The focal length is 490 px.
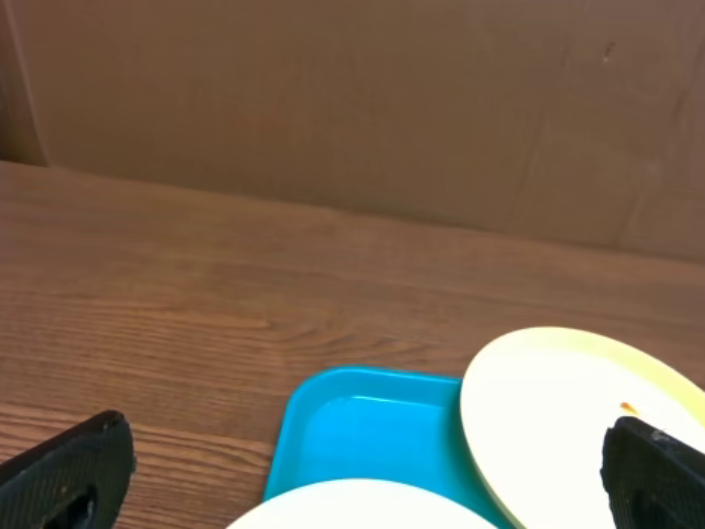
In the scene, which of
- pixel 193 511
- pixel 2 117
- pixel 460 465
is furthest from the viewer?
pixel 2 117

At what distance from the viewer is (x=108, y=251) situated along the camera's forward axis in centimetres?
47.0

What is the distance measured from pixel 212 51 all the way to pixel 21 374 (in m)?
0.394

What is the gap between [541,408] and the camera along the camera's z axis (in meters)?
0.329

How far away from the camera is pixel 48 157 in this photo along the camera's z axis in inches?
26.31

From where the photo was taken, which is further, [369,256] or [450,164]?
[450,164]

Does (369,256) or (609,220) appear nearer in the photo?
(369,256)

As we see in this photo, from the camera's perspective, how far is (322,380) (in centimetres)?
32.8

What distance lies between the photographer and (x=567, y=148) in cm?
55.1

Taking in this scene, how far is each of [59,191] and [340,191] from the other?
327 mm

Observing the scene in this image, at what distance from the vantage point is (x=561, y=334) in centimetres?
35.3

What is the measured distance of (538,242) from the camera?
23.67 inches

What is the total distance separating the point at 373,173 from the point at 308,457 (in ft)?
1.270

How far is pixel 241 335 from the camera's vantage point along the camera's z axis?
0.382 metres

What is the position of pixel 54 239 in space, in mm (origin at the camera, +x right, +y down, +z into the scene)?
(-287, -24, 478)

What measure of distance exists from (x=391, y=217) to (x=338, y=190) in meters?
0.075

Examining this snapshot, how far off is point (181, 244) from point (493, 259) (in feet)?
1.101

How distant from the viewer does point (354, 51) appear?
530 mm

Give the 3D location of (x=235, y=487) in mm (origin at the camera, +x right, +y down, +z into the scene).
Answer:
(-65, 123, 270)

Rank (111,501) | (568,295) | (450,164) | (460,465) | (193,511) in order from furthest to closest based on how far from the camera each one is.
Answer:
1. (450,164)
2. (568,295)
3. (460,465)
4. (193,511)
5. (111,501)

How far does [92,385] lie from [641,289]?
53.2 centimetres

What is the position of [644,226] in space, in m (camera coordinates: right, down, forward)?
(0.364, -0.048, 0.592)

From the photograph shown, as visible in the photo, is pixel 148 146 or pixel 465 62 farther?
pixel 148 146
